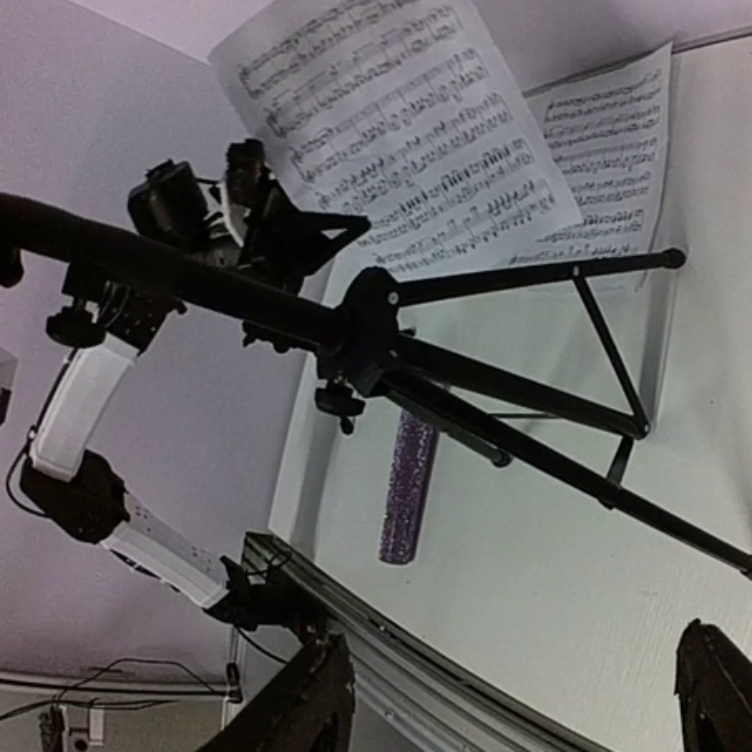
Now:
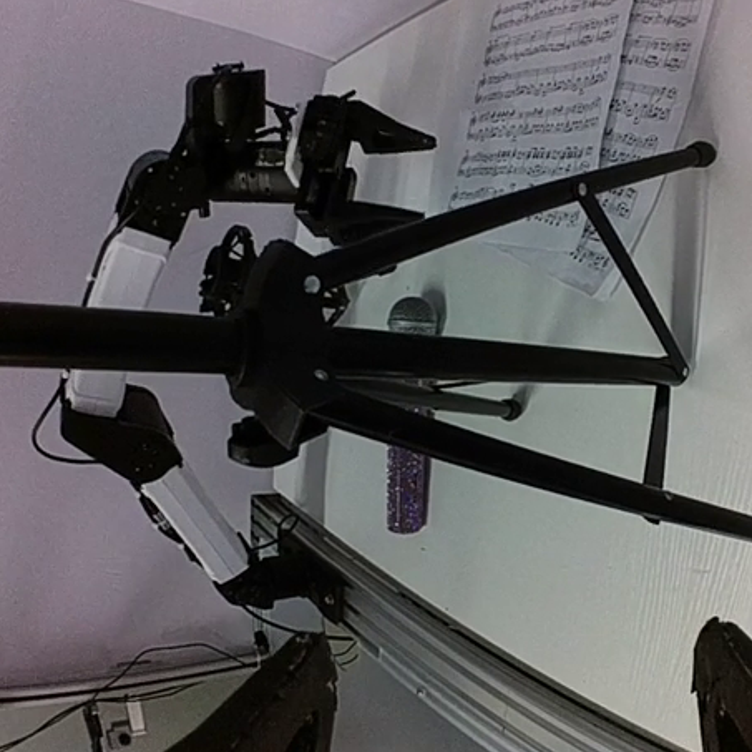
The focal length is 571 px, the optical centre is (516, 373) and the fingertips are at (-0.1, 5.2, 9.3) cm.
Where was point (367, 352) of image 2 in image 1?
[418, 355]
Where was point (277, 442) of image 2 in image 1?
[358, 394]
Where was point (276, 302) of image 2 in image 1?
[369, 305]
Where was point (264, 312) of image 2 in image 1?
[361, 310]
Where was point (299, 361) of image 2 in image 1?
[380, 342]
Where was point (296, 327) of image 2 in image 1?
[380, 323]
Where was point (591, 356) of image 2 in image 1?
[577, 400]
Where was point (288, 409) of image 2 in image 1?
[371, 368]
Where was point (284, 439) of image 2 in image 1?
[364, 391]
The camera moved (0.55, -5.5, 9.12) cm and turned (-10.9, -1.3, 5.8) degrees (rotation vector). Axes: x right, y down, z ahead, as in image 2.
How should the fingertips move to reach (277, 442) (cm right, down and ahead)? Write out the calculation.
In image 1: (358, 394)
Lens distortion: significant, but it mostly cancels in the depth
Without the rotation = (358, 394) rotated by (10.9, 1.3, -5.8) degrees = (368, 300)
Disparity in y = 300 - 442 = -142 px
Pixels from centre = 300 - 373 = -73 px
Depth = (focal length × move down - pixels from centre × move ahead) / disparity = (571 × (-5.5) - (-73) × 9.12) / (-142) = (-3140.5 - (-665.76)) / (-142) = -2474.74 / (-142) = 17.4 cm
Right of the camera ≈ -7.8 cm
Down from the camera ≈ 2.3 cm
Offset = (right, down, depth) - fingertips = (-7.8, 2.3, 17.4) - (-0.1, 5.2, 9.3) = (-7.7, -2.9, 8.1) cm
Between the fingers? no
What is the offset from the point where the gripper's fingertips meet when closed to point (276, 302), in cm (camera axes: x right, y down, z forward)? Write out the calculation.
In image 1: (369, 305)
Lens distortion: significant, but it mostly cancels in the depth
Without the rotation = (369, 305) rotated by (10.9, 1.3, -5.8) degrees = (365, 207)
Disparity in y = 207 - 302 = -95 px
Pixels from centre = 207 - 373 = -166 px
Depth = (focal length × move down - pixels from centre × move ahead) / disparity = (571 × (-5.5) - (-166) × 9.12) / (-95) = (-3140.5 - (-1513.92)) / (-95) = -1626.58 / (-95) = 17.1 cm
Right of the camera ≈ -7.7 cm
Down from the camera ≈ -2.3 cm
Offset = (right, down, depth) - fingertips = (-7.7, -2.3, 17.1) - (-0.1, 5.2, 9.3) = (-7.6, -7.5, 7.8) cm
Between the fingers? no
